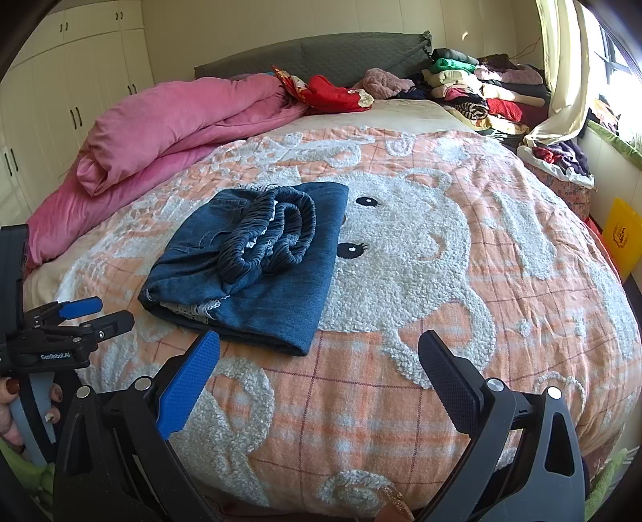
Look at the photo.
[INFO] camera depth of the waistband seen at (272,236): 8.5 inches
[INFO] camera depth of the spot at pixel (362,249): 9.8 inches
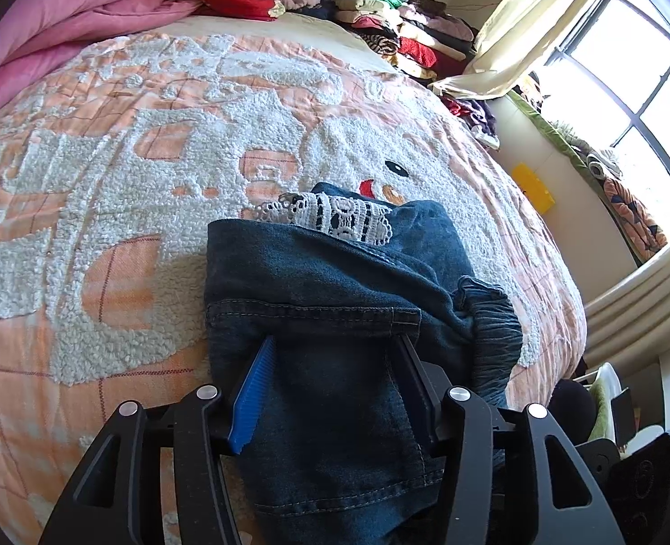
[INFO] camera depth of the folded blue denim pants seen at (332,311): 4.2 inches
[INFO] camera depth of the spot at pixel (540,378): 8.9 inches
